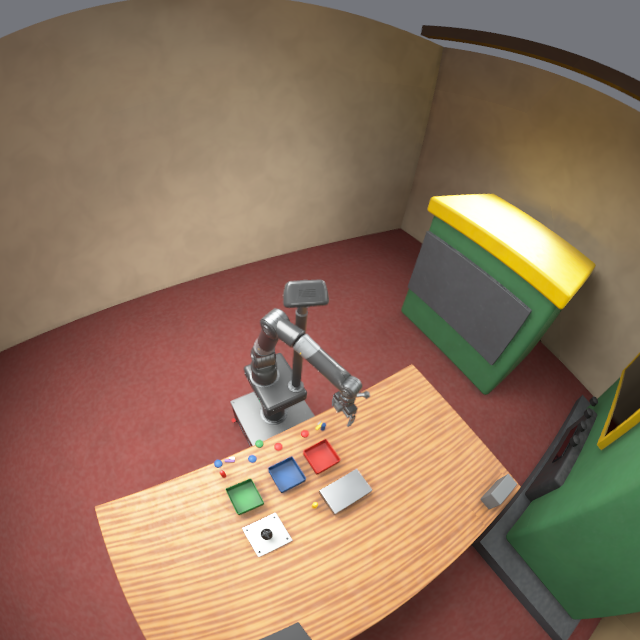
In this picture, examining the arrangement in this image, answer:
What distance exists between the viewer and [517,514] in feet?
5.755

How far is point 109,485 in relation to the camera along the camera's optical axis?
1746 mm

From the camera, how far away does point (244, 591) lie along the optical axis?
0.935 m

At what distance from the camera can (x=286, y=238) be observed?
395.6 cm

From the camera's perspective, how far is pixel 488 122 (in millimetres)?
2967

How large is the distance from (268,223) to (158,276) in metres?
1.491

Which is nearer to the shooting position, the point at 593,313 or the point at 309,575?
the point at 309,575

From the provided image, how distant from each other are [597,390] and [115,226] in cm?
599.0

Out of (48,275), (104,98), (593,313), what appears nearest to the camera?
(104,98)

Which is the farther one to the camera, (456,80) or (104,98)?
(456,80)

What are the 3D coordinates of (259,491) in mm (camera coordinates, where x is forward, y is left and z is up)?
(1298, 292, -826)

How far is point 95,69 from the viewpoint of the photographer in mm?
1443

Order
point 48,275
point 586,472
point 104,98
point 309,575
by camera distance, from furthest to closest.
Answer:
point 48,275, point 104,98, point 586,472, point 309,575

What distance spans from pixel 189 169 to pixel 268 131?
92.6cm

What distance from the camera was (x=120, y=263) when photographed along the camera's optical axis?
2.835 m

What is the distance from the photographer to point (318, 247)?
431.8 cm

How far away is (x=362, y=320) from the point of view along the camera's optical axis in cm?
334.0

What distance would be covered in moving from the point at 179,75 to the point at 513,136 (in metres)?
3.750

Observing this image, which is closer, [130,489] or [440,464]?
[440,464]

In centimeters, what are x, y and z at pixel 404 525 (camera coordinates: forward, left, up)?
(122.3, -41.3, -100.3)

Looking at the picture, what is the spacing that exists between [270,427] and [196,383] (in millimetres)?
928

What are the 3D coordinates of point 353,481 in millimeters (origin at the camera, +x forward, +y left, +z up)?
(1335, -162, -781)

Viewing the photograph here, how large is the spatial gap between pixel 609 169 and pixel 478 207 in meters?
1.756
